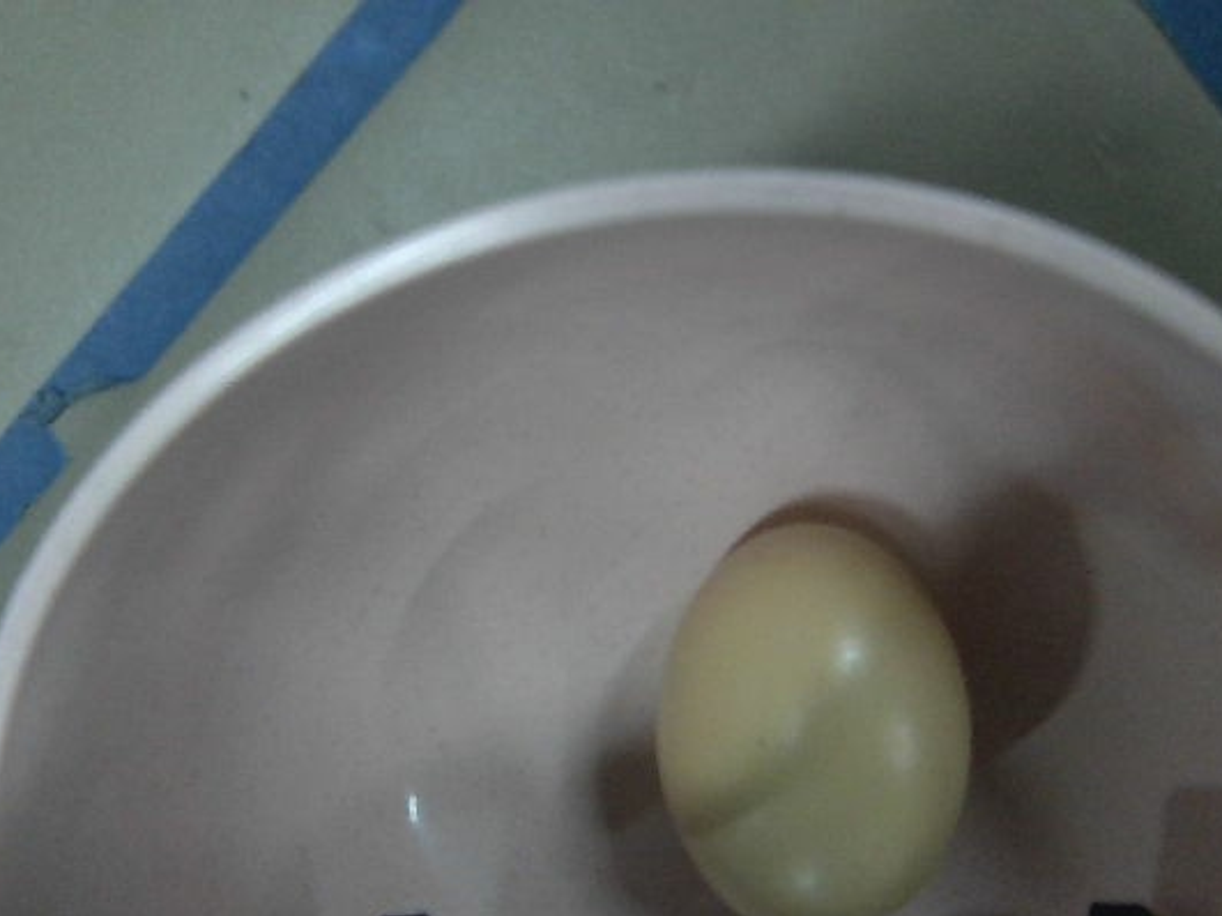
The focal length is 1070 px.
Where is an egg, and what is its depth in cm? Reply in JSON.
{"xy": [813, 714], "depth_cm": 13.7}
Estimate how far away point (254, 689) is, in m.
0.136
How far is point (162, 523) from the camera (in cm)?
10.0
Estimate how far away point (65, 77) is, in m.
0.146
